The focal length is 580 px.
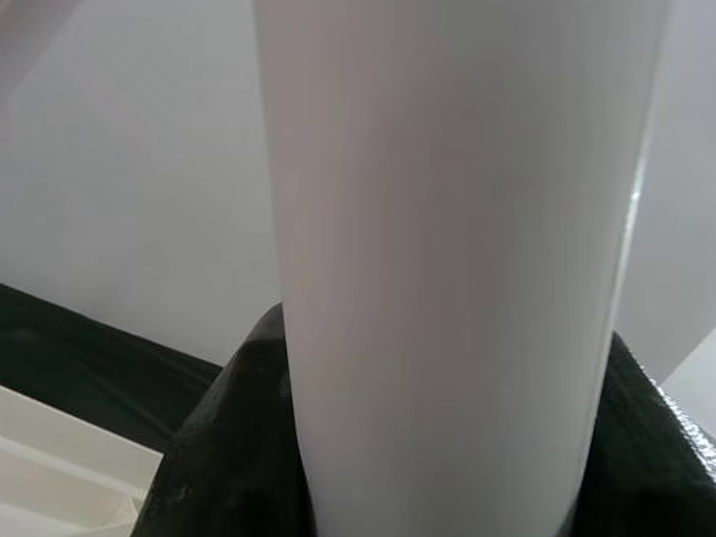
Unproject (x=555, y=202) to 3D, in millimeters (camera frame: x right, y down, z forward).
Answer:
(20, -7, 58)

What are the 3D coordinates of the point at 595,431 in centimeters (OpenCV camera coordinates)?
(2.5, 1.7, 6.0)

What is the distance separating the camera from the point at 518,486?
0.06 meters

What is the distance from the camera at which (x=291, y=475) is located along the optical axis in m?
0.06

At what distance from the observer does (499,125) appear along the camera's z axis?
0.179 ft

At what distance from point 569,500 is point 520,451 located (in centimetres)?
1.1

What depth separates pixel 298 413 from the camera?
0.06m

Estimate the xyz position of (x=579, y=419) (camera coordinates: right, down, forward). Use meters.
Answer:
(0.022, 0.015, 0.057)

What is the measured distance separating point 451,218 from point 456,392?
0.02m

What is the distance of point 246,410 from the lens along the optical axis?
61mm

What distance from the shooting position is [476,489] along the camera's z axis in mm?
55

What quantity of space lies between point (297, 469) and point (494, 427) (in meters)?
0.02

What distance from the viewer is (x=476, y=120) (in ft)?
0.18

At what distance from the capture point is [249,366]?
0.07 meters

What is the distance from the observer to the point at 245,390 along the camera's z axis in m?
0.06

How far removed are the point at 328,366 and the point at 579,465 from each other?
0.093 feet

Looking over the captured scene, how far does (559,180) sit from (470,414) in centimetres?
2.5
